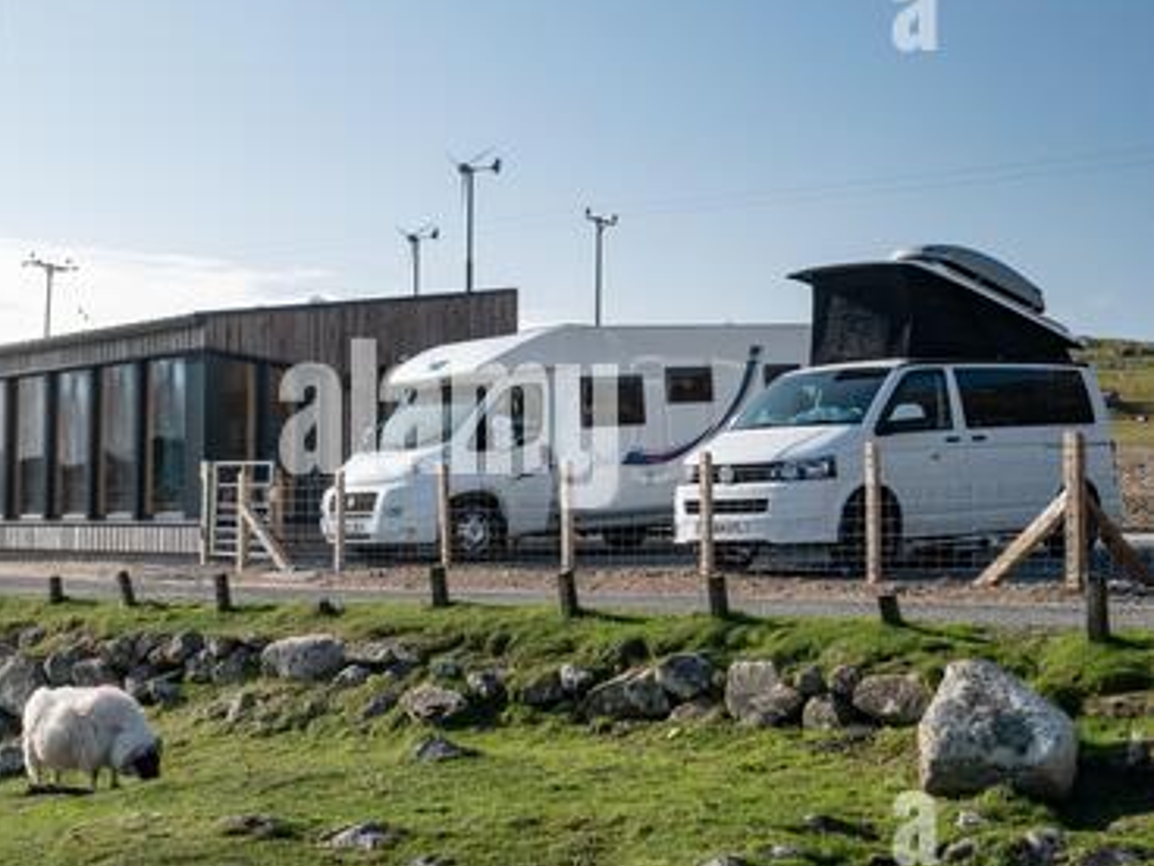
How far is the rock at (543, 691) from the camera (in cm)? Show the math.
Edges: (515, 692), (564, 692)
Real size ≈ 36.7 cm
Size in the image = 564 - 515 = 49 px
Focal length ≈ 1750 px
Distance from the camera = focal length × real size / size in the image = 1750 × 36.7 / 49 = 1310.7 cm
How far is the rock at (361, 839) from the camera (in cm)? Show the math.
Edges: (324, 837), (399, 837)
Real size ≈ 39.8 cm
Size in the image = 399 - 324 = 75 px
Distance from the camera = focal length × real size / size in the image = 1750 × 39.8 / 75 = 928.7 cm
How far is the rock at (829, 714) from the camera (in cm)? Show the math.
Edges: (802, 712), (851, 712)
Real size ≈ 32.3 cm
Size in the image = 851 - 802 = 49 px
Distance from the camera = focal length × real size / size in the image = 1750 × 32.3 / 49 = 1153.6 cm
